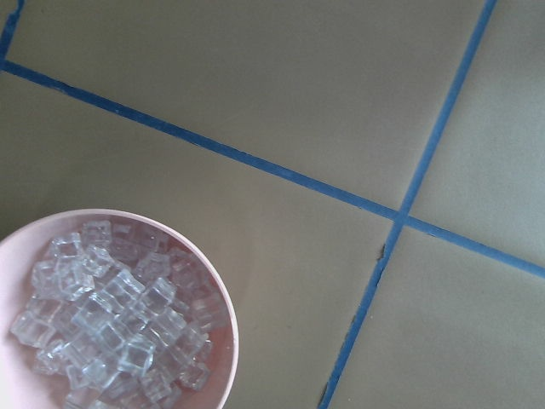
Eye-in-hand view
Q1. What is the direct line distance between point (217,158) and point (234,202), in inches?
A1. 1.7 inches

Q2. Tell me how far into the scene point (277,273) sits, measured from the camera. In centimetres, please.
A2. 38.5 centimetres

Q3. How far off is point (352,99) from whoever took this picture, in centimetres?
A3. 37.7 centimetres

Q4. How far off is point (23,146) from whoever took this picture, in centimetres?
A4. 36.3 centimetres

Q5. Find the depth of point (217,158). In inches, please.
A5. 14.7 inches

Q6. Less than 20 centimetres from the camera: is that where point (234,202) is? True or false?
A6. false

